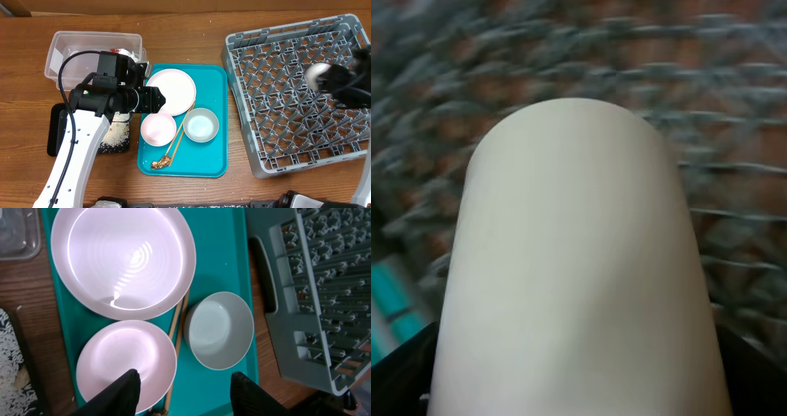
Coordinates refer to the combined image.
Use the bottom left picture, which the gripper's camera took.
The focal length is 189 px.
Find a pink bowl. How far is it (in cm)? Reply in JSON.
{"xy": [125, 361], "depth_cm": 26.6}
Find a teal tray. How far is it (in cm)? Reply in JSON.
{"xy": [220, 260], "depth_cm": 33.2}
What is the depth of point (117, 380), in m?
0.079
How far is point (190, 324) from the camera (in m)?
0.263
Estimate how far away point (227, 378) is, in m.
0.351
